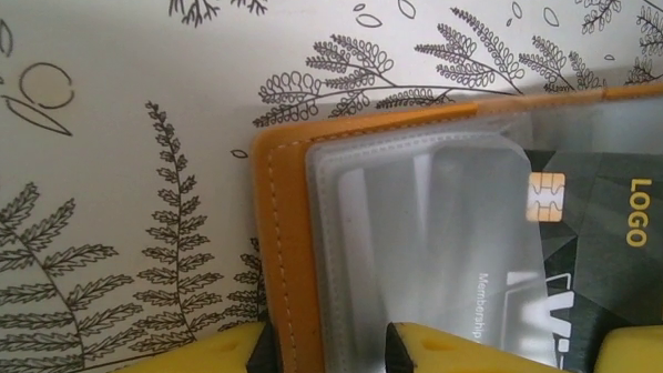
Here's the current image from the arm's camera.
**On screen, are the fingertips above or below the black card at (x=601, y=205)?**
below

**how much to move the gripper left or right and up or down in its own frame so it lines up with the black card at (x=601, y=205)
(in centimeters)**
6.7 cm to the right, then 2.1 cm up

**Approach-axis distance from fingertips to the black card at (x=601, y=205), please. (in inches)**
approx. 0.9 in

